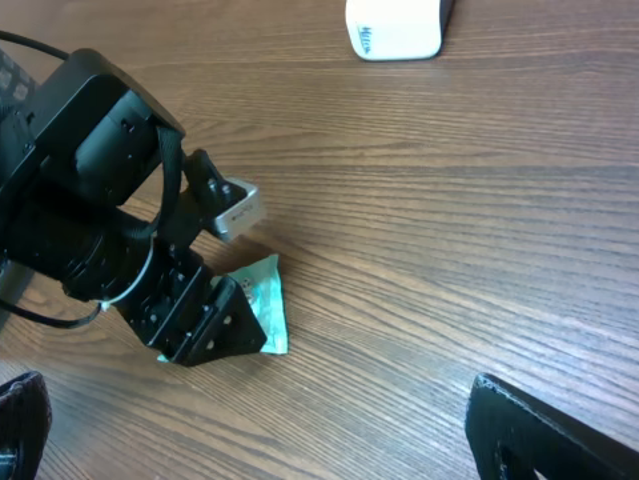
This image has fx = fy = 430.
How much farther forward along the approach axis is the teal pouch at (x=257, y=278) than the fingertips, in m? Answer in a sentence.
The remaining forward travel before the fingers are even with the teal pouch at (x=257, y=278) is 0.281 meters.
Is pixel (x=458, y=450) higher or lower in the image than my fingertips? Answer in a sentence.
Pixel (x=458, y=450) is lower in the image.
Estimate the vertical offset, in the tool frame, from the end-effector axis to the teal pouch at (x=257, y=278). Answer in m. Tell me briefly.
Move 0.131 meters down.
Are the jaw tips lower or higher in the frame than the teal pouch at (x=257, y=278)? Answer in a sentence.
In the frame, the jaw tips appear lower than the teal pouch at (x=257, y=278).
